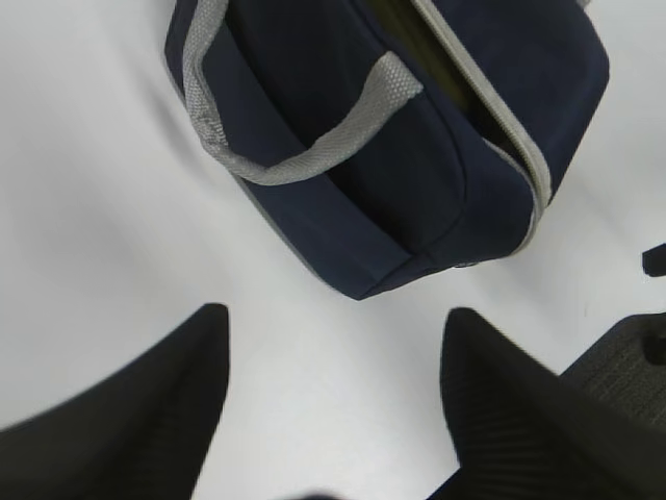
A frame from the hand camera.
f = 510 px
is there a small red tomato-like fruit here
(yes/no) No.
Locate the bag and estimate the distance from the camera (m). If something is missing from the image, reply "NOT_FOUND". <416, 186>, 0.22m
